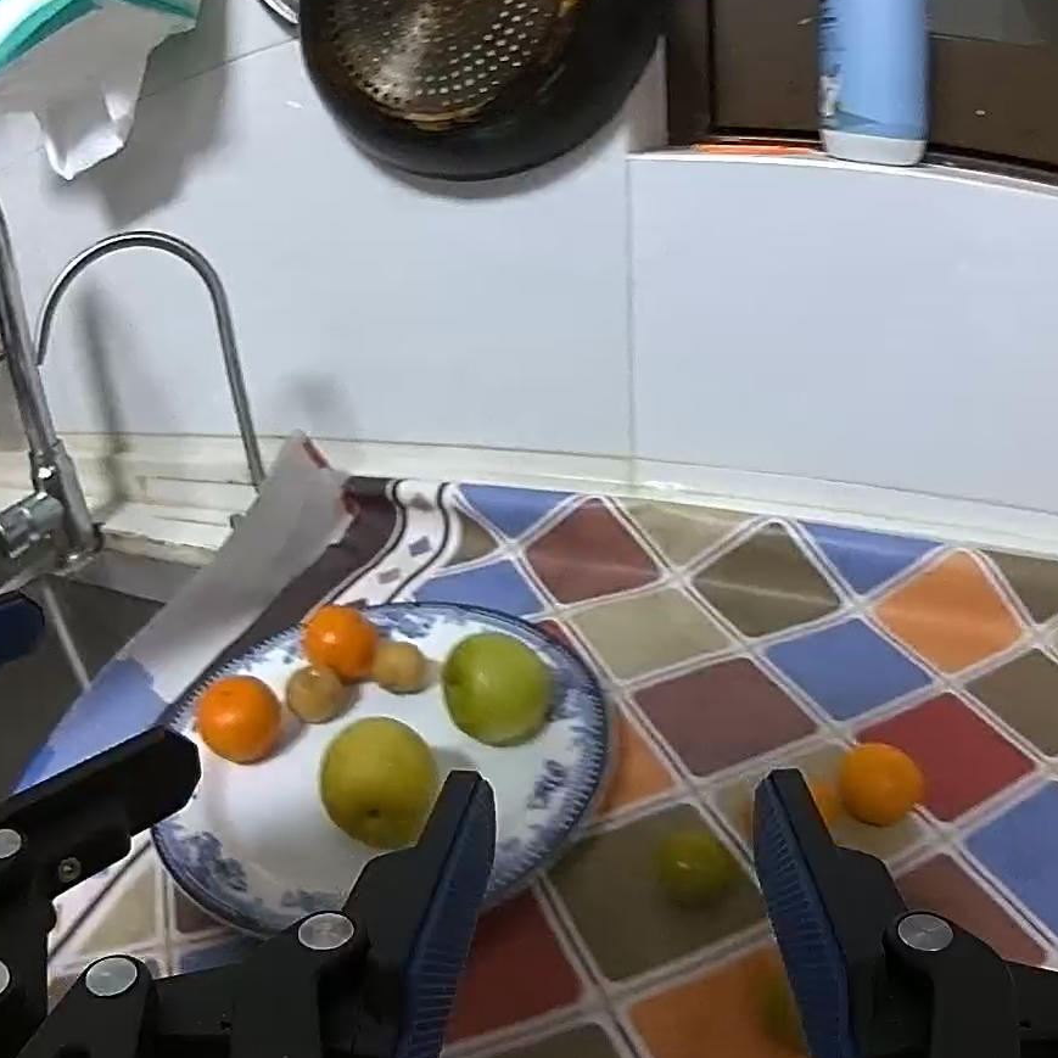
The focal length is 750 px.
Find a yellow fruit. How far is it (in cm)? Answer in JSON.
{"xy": [379, 773], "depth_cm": 26.4}
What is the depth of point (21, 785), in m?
0.315
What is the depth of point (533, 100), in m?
0.325
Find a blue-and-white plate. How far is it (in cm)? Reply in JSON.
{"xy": [257, 851], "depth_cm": 27.0}
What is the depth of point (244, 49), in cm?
36.7
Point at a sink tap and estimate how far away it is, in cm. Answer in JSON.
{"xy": [61, 510], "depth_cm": 51.2}
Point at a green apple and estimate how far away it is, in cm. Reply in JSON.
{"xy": [493, 675], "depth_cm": 31.5}
